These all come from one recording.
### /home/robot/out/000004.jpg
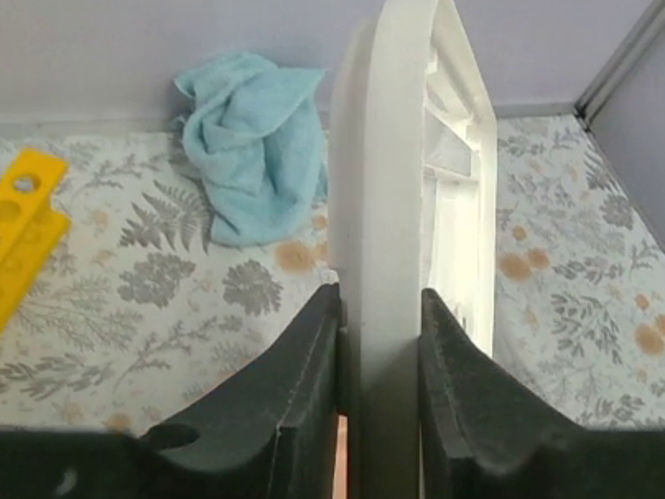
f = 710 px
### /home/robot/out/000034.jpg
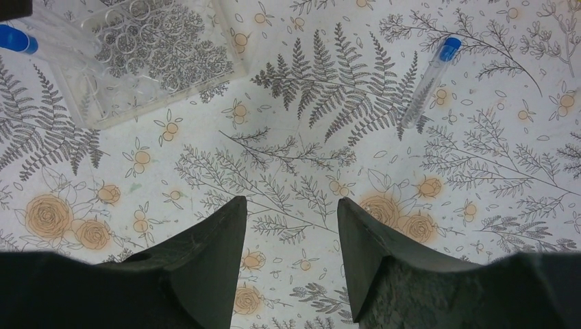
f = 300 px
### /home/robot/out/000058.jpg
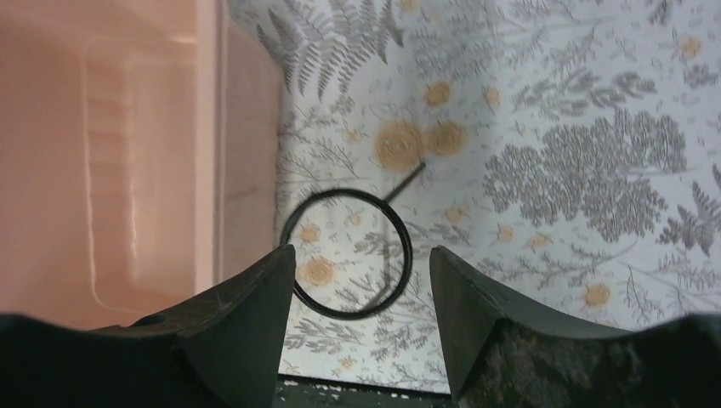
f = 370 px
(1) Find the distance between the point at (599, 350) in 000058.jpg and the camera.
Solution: ~4.5 centimeters.
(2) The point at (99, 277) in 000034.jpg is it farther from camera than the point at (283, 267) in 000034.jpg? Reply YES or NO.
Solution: NO.
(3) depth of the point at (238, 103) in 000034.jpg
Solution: ~25.6 centimeters.
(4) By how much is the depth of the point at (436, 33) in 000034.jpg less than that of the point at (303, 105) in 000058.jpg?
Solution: 8.2 centimeters.
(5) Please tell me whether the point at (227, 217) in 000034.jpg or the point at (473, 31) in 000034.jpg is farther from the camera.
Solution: The point at (473, 31) in 000034.jpg.
